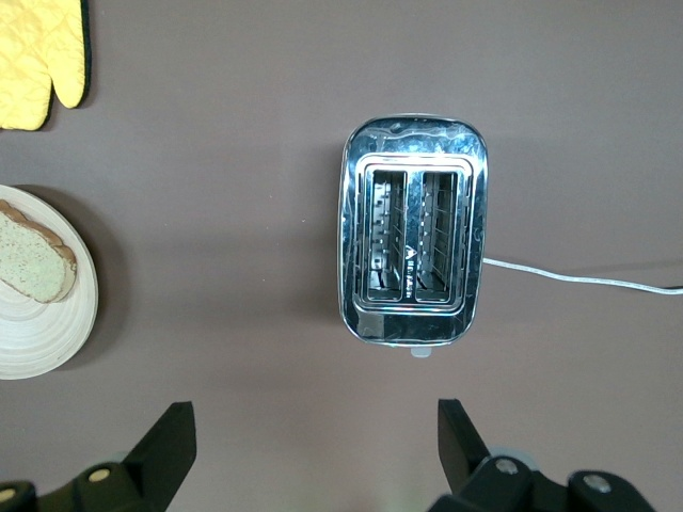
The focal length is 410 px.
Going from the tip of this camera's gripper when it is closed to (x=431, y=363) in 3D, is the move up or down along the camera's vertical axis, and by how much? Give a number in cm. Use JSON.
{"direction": "down", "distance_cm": 10.9}

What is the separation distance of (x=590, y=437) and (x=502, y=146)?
495 millimetres

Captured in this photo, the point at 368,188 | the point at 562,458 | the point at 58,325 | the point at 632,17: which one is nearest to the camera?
the point at 368,188

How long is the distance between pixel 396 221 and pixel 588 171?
0.311 m

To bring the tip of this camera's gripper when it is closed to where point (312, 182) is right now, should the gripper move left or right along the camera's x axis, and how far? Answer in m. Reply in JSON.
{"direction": "left", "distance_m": 0.037}

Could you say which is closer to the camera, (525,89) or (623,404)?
(525,89)

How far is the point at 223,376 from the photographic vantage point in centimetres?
67.5

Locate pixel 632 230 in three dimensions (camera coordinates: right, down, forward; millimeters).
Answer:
(428, -40, 608)

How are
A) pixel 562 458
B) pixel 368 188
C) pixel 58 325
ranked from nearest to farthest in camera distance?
1. pixel 368 188
2. pixel 58 325
3. pixel 562 458

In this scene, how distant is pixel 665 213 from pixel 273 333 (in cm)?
61.6

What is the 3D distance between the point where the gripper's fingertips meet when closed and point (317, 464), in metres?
0.610

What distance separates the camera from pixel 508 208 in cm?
60.9

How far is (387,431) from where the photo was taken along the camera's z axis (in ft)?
2.238

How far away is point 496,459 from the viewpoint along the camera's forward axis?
0.109m

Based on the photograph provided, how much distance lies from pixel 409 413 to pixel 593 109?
53.6 cm

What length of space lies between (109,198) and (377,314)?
46.0cm

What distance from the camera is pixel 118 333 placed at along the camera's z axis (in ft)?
2.195

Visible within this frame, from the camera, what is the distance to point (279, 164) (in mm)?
611

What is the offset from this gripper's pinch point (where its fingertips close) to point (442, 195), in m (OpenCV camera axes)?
(0.124, -0.131, 0.313)

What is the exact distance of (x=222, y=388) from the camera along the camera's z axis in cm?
67.9

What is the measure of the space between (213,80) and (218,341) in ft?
1.309

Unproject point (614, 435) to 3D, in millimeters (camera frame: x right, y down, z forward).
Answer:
(442, 291, 668)

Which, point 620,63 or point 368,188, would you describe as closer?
point 368,188

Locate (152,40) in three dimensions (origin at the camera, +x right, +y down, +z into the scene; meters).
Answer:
(-0.275, -0.312, 0.586)

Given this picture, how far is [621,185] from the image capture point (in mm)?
597

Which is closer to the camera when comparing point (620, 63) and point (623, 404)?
point (620, 63)

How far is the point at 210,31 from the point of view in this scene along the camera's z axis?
581mm
